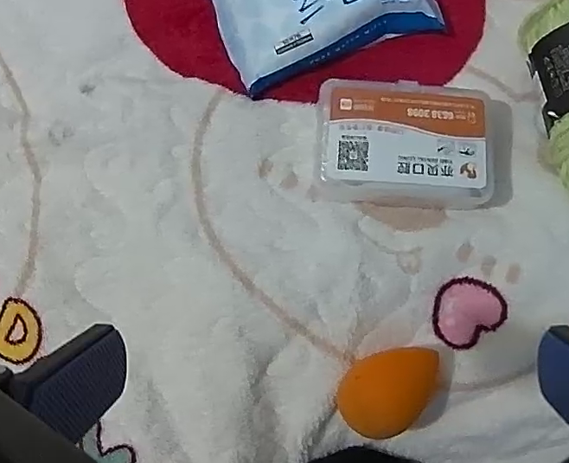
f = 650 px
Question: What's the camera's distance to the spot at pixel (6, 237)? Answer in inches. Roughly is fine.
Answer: Maybe 14in.

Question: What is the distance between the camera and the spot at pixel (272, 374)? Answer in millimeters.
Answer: Depth: 314mm.

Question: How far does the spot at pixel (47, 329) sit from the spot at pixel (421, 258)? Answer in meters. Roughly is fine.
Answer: roughly 0.20m

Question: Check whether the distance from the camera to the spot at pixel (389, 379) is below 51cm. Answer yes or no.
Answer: yes

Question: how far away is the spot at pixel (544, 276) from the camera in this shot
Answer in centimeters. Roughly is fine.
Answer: I'd say 31cm.

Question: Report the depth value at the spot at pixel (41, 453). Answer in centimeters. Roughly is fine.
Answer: The depth is 8cm.

